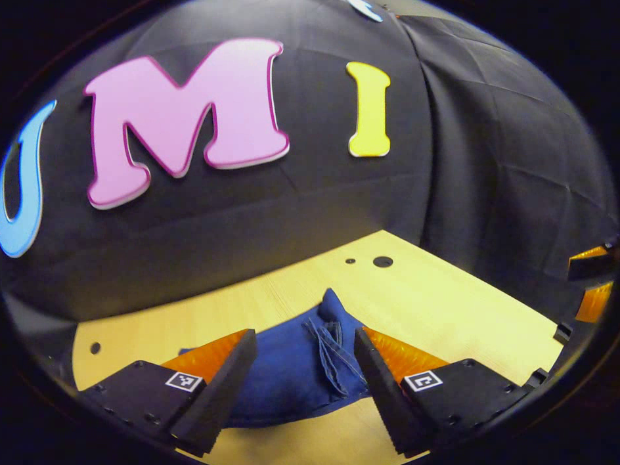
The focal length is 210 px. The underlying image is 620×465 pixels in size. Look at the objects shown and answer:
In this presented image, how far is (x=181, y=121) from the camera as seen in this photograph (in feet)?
0.63

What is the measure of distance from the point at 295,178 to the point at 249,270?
228 millimetres

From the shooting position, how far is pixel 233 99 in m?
0.21

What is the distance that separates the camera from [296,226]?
411mm

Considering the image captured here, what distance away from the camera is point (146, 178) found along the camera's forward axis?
20.5 cm

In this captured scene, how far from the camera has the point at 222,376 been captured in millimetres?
67

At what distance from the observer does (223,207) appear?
11.88 inches

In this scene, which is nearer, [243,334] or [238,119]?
[243,334]

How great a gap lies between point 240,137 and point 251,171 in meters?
0.06

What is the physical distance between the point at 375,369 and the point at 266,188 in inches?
12.09

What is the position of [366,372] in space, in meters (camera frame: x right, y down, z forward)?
(0.033, 0.091, 0.093)

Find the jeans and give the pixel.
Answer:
(293, 372)

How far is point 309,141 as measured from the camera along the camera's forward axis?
317mm

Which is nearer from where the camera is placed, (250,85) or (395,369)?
(395,369)

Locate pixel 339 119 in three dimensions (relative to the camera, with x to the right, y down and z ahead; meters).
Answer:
(0.054, -0.229, 0.324)

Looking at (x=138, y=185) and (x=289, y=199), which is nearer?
(x=138, y=185)

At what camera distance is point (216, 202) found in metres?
0.29

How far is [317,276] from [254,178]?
0.971 ft
